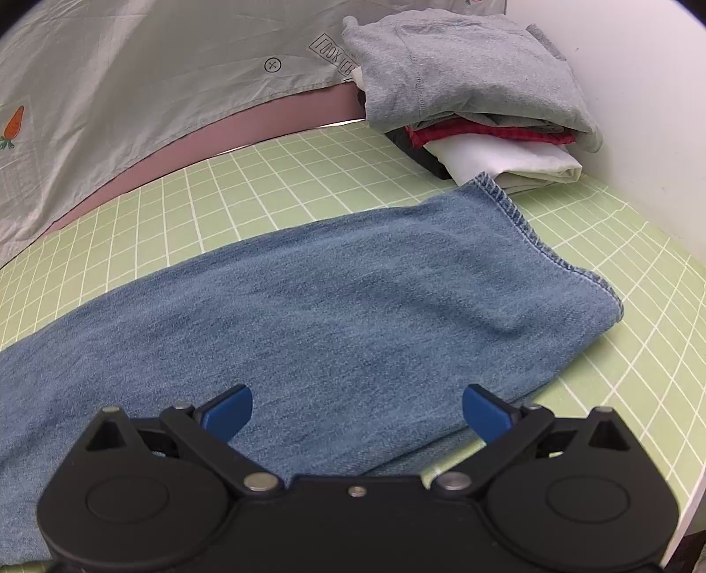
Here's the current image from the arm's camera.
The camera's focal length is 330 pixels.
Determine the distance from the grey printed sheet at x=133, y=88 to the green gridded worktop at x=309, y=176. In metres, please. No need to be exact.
It's about 0.32 metres.

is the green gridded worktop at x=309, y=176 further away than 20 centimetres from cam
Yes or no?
yes

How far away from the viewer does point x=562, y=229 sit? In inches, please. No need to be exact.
Estimated at 13 inches.

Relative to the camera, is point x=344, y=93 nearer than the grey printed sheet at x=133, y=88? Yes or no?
no

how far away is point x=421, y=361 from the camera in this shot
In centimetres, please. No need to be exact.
21 centimetres or so.

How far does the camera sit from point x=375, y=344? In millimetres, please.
The depth is 213 millimetres.

